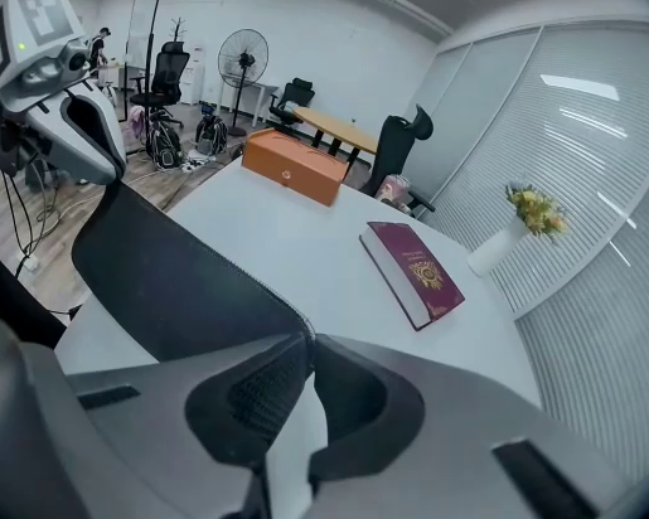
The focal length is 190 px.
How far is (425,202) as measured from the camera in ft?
4.320

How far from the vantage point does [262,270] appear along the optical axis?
10.34 inches

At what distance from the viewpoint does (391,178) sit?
1113 millimetres

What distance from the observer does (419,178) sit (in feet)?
5.667

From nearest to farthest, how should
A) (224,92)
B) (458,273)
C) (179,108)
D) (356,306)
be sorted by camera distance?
(356,306) < (458,273) < (179,108) < (224,92)

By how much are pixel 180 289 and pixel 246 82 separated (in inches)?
132.23

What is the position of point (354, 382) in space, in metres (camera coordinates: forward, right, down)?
(0.079, 0.014, 0.056)

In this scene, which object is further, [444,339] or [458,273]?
[458,273]

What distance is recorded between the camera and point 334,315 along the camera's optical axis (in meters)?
0.265

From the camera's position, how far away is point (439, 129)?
1.556 m

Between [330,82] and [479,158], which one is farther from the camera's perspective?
[330,82]

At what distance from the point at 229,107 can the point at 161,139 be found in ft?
7.443

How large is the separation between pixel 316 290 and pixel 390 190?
1.048 metres

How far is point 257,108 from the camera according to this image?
7.815 feet

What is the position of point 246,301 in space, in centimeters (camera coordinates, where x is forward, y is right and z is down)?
(12.6, -5.4, 3.0)

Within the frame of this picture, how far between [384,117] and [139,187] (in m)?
3.474

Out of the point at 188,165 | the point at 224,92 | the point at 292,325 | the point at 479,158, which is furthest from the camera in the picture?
the point at 224,92

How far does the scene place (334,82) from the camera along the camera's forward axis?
2299 millimetres

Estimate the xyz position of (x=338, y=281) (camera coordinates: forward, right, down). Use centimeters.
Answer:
(30.8, 2.2, 3.6)

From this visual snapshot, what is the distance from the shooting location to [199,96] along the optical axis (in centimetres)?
235.0

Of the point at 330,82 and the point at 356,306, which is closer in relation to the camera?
the point at 356,306

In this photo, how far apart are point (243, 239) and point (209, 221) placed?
0.067 meters

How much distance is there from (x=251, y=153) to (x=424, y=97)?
303.0 centimetres
